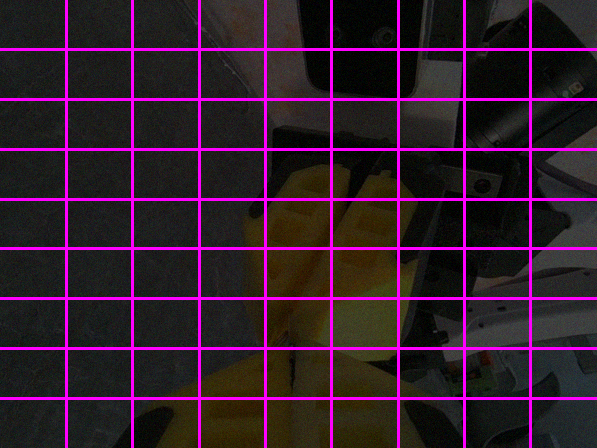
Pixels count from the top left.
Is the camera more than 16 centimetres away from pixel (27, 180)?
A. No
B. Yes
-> B
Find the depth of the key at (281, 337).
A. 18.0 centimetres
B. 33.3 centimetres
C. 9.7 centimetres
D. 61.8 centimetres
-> C
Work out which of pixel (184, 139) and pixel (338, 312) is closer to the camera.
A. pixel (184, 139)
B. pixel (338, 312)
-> B
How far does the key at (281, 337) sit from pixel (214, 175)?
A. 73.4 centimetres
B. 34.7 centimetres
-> B
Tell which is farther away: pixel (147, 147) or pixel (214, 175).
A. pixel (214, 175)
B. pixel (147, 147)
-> A
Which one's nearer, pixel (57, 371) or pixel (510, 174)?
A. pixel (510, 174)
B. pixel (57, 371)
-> A
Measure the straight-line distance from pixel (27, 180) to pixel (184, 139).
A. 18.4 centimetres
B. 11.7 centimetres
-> A
